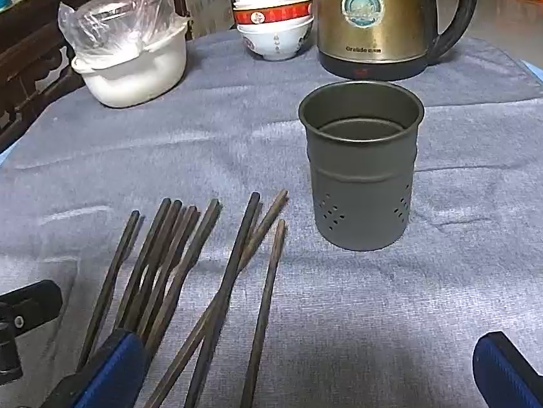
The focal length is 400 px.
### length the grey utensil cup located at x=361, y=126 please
Looks like 12.4 cm.

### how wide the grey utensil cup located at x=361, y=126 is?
It measures about 6.9 cm.

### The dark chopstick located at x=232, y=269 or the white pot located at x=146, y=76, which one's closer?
It's the dark chopstick.

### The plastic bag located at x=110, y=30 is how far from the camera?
Estimated at 43.3 cm.

